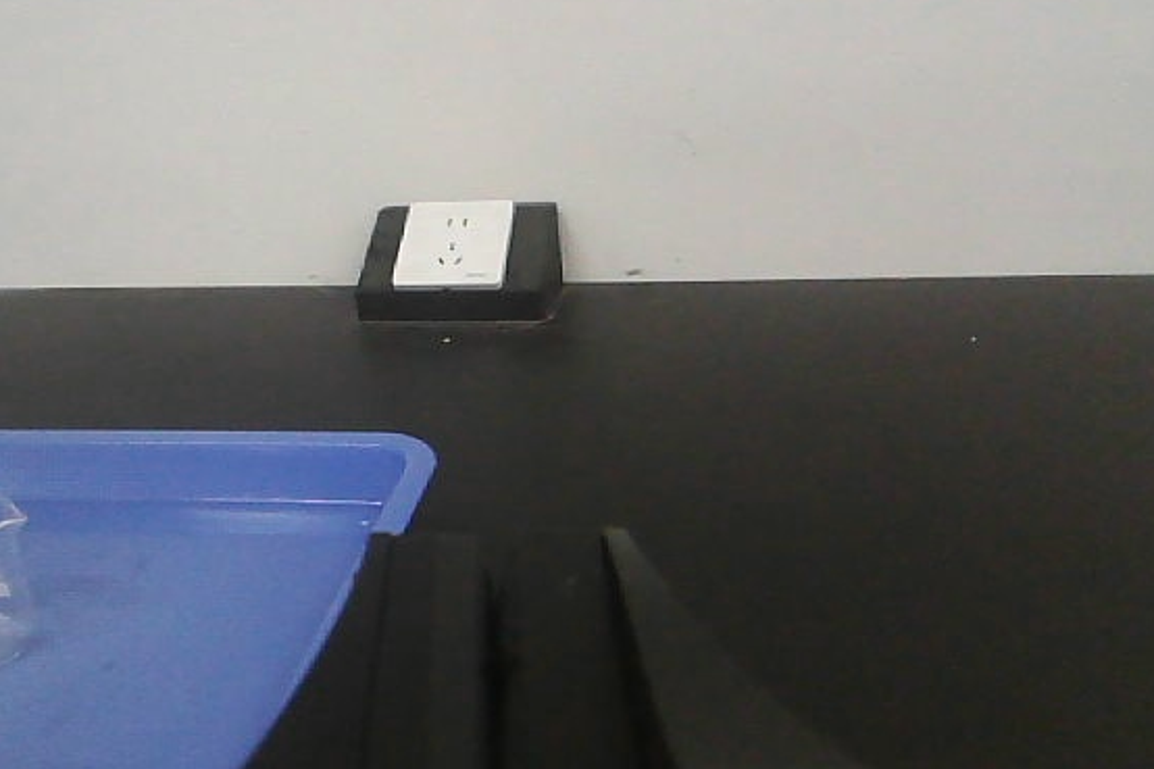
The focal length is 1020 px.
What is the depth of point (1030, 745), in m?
0.334
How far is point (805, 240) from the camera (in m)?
0.789
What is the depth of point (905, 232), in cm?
77.2
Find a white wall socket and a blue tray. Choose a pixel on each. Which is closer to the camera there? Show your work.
White wall socket: at (457, 242), depth ≈ 79.3 cm
Blue tray: at (192, 557), depth ≈ 48.4 cm
Compare the depths: 48.4 < 79.3
Answer: blue tray
